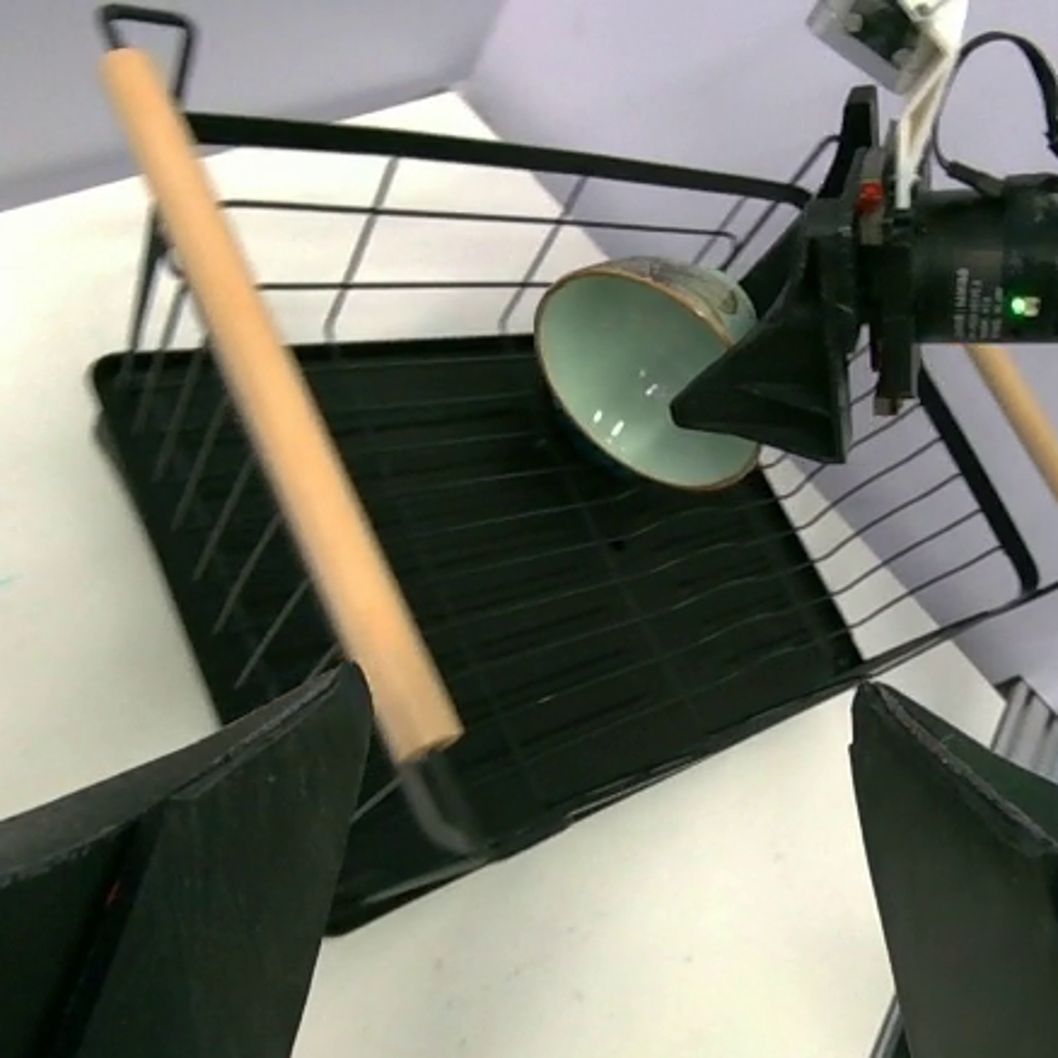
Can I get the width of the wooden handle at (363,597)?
roughly 20 millimeters

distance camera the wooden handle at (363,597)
roughly 261 millimeters

